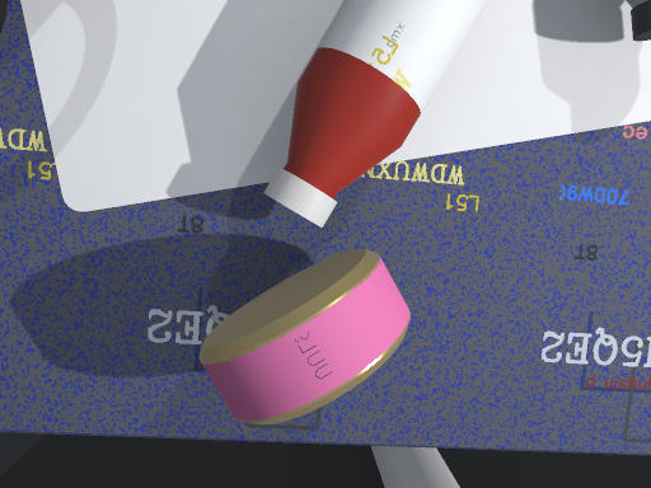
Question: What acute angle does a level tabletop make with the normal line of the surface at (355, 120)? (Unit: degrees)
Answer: about 66 degrees

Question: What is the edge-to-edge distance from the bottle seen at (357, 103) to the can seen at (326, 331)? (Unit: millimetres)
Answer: about 15 mm

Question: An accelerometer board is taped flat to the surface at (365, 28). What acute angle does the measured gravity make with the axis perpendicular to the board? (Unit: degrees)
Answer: about 28 degrees

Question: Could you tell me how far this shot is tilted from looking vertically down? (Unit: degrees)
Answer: about 7 degrees

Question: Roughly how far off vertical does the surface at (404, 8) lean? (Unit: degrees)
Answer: about 83 degrees

